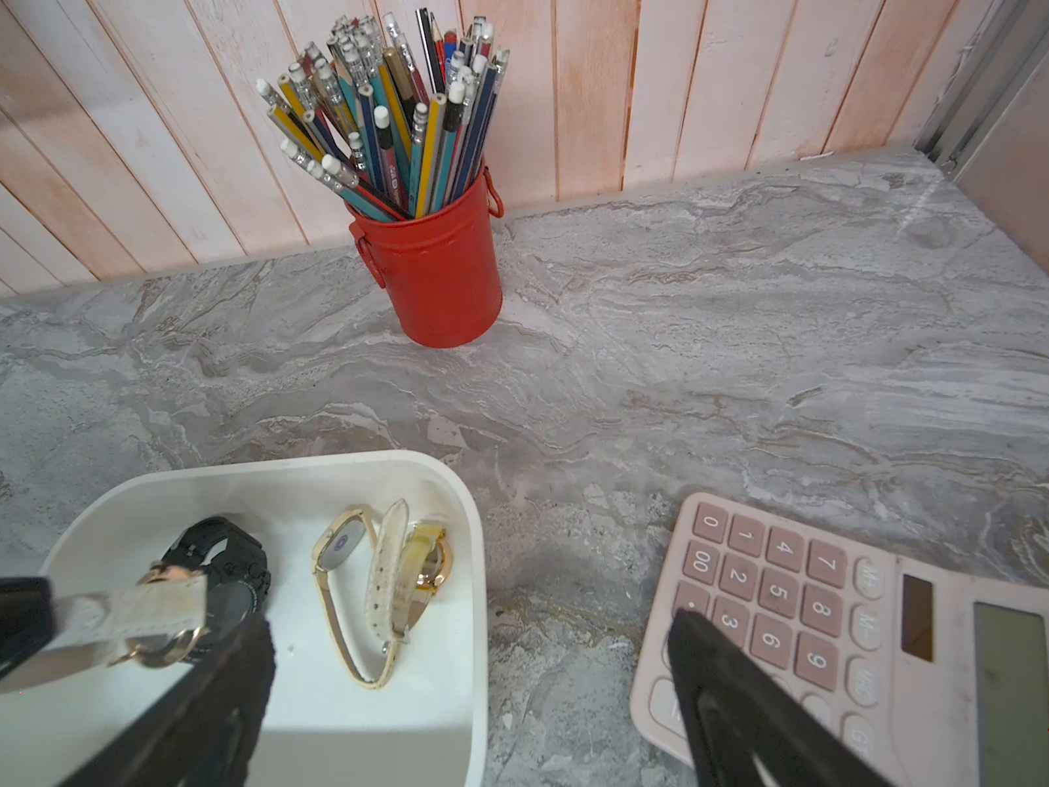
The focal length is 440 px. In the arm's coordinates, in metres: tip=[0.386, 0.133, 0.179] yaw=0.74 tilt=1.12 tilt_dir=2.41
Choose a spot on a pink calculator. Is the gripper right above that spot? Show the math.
Pink calculator: at (941, 665)
Spot straight below the gripper: (543, 699)
Offset right in the image ≈ 0.169 m
Offset up in the image ≈ 0.009 m
Image right, in the arm's axes = (cos(yaw), sin(yaw)) = (cos(0.74), sin(0.74)) = (0.738, 0.674)
Image up, in the arm's axes = (-sin(yaw), cos(yaw)) = (-0.674, 0.738)
Move = offset right × image right + offset up × image up = 0.169 × (0.738, 0.674) + 0.009 × (-0.674, 0.738) = (0.119, 0.121) m
Target = tip + move = (0.386, 0.133) + (0.119, 0.121) = (0.505, 0.254) m
Length of the move = √(0.119² + 0.121²) = 0.170 m
Lined up (within 0.02 m)? 0.170 ≥ 0.02, so no
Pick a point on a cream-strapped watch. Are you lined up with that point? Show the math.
Cream-strapped watch: at (404, 572)
Spot straight below the gripper: (543, 699)
Offset right in the image ≈ -0.059 m
Offset up in the image ≈ 0.046 m
Image right, in the arm's axes = (cos(yaw), sin(yaw)) = (cos(0.74), sin(0.74)) = (0.738, 0.674)
Image up, in the arm's axes = (-sin(yaw), cos(yaw)) = (-0.674, 0.738)
Move = offset right × image right + offset up × image up = -0.059 × (0.738, 0.674) + 0.046 × (-0.674, 0.738) = (-0.075, -0.006) m
Target = tip + move = (0.386, 0.133) + (-0.075, -0.006) = (0.311, 0.127) m
Length of the move = √((-0.075)² + (-0.006)²) = 0.075 m
Lined up (within 0.02 m)? 0.075 ≥ 0.02, so no
